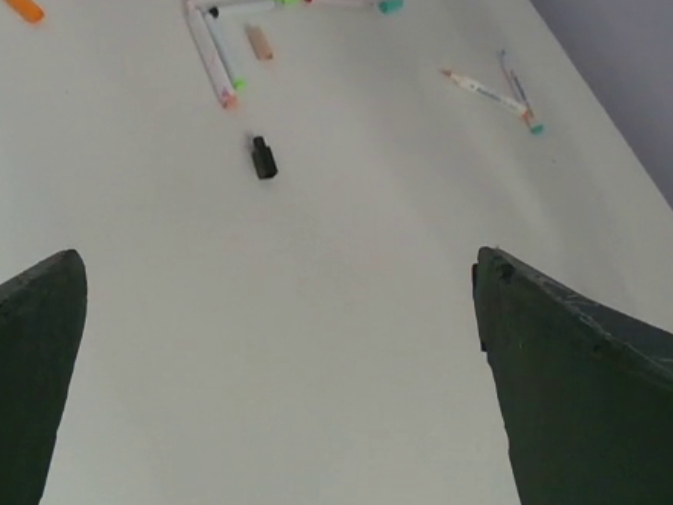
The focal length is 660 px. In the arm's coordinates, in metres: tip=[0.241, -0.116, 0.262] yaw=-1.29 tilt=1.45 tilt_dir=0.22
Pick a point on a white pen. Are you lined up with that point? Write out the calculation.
White pen: at (195, 19)
Where the gripper would land if lowered straight down: (53, 448)
Gap right in the image ~ 0.053 m
Gap up in the image ~ 0.338 m
Image right, in the arm's axes = (cos(yaw), sin(yaw)) = (cos(-1.29), sin(-1.29)) = (0.277, -0.961)
Image up, in the arm's axes = (-sin(yaw), cos(yaw)) = (0.961, 0.277)
Move = gap right * image right + gap up * image up = 0.053 * (0.277, -0.961) + 0.338 * (0.961, 0.277) = (0.339, 0.043) m
Target = tip + move = (0.241, -0.116) + (0.339, 0.043) = (0.580, -0.073) m
Distance to move = sqrt(0.339**2 + 0.043**2) = 0.342 m
Lined up (within 0.02 m)? 0.342 >= 0.02, so no
